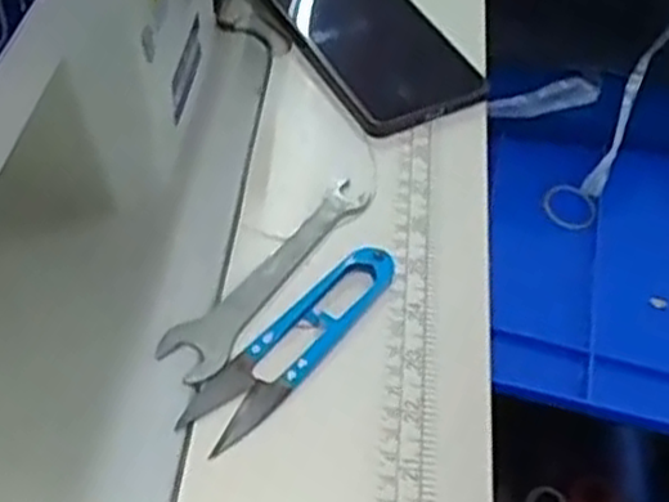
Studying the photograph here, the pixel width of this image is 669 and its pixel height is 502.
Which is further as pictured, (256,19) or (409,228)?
(256,19)

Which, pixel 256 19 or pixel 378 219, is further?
pixel 256 19

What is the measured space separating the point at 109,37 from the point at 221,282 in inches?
4.56

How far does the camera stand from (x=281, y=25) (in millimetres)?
526

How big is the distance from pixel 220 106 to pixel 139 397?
0.580ft

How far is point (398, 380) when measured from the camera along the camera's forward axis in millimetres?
381

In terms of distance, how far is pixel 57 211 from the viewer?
395 mm

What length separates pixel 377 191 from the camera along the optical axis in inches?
17.61

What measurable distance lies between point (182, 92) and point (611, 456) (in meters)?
0.776

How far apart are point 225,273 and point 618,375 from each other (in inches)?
16.00

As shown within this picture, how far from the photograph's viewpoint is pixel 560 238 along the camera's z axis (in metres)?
0.819

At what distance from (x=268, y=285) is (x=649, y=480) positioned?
0.786 metres

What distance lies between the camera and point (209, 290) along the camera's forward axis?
0.406 m

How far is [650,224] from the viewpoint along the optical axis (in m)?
0.866

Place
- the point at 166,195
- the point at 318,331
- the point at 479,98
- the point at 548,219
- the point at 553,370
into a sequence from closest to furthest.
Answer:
1. the point at 318,331
2. the point at 166,195
3. the point at 479,98
4. the point at 553,370
5. the point at 548,219

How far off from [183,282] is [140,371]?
0.161ft

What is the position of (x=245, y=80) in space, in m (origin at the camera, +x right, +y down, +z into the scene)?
(-0.049, -0.094, 0.504)

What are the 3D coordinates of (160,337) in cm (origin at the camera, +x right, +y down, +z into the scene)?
(-7.4, 3.7, 38.9)

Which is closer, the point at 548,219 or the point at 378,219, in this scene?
the point at 378,219

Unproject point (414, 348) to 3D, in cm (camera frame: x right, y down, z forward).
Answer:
(3.5, 4.2, 39.2)

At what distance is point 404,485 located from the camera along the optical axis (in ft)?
1.153

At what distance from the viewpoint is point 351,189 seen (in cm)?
45.1

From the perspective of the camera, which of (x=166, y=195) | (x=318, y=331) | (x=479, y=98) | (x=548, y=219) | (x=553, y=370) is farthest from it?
(x=548, y=219)
